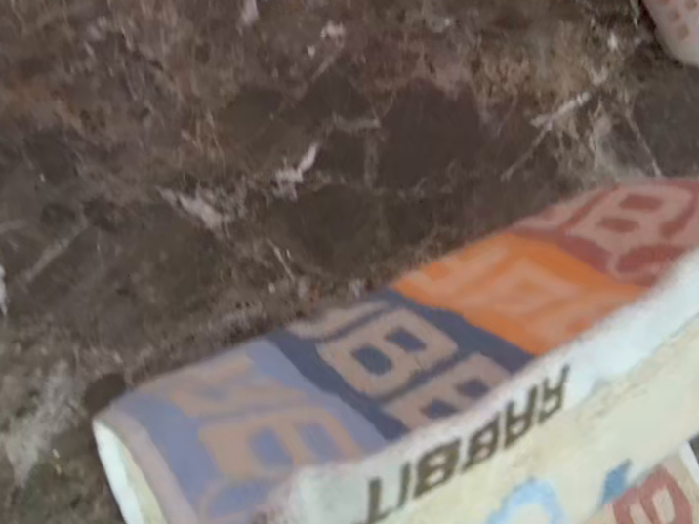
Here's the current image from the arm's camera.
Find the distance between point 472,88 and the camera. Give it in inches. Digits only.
13.5

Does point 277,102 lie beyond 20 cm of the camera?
yes

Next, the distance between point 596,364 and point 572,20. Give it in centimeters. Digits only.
30.5

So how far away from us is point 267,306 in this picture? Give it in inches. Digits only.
10.7

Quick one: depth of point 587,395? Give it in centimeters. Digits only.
12.9

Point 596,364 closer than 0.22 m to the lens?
yes

